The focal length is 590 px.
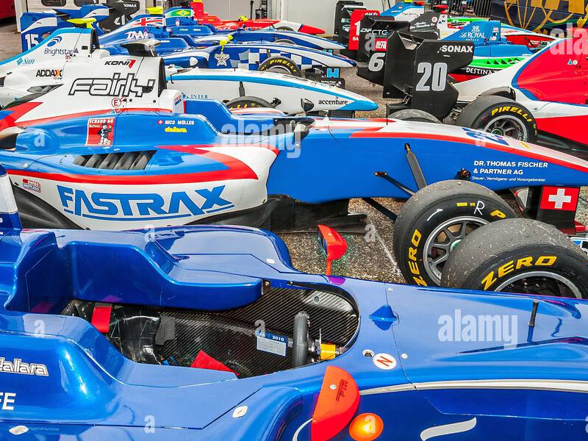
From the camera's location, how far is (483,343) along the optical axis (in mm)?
2341

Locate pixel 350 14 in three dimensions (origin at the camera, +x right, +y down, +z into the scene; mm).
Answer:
(1502, -5441, 15170)

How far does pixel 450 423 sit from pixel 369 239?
311cm

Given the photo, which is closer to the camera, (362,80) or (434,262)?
(434,262)

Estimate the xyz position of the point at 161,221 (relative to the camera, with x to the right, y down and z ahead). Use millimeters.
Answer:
(-988, 6, 4321)

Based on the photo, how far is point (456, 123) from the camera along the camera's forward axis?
657cm

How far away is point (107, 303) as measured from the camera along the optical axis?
2.93 m

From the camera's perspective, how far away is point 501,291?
2917mm

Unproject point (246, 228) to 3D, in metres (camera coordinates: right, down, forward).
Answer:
(-0.27, 0.05, 3.36)

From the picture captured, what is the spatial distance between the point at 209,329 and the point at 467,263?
1312mm

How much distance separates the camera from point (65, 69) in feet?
21.3

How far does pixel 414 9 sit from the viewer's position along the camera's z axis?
1458cm

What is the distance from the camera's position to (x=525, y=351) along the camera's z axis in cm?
228

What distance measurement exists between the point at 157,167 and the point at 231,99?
3405mm

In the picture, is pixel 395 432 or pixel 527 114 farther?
pixel 527 114

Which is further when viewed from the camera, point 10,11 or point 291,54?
point 10,11

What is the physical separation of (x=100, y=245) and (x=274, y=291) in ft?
2.89

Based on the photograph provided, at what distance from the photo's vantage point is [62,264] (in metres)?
2.78

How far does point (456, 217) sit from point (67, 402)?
95.5 inches

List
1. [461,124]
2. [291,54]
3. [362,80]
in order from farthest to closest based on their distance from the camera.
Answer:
[362,80], [291,54], [461,124]

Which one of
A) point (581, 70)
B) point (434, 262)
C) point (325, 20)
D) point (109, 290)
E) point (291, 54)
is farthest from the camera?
point (325, 20)

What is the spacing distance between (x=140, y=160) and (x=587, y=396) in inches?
139

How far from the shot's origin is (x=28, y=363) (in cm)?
208
